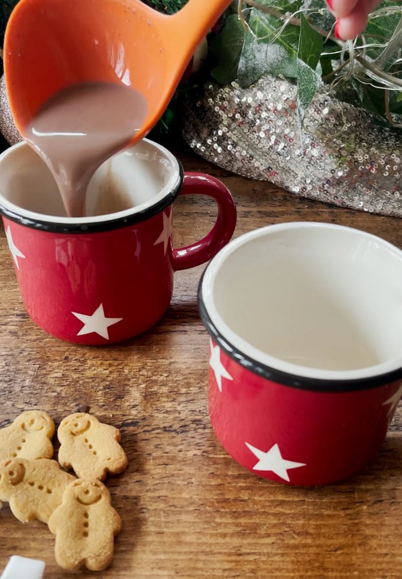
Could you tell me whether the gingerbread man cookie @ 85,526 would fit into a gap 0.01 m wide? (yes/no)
no
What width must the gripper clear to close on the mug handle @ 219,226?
0.035 m
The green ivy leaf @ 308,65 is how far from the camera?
0.482 m
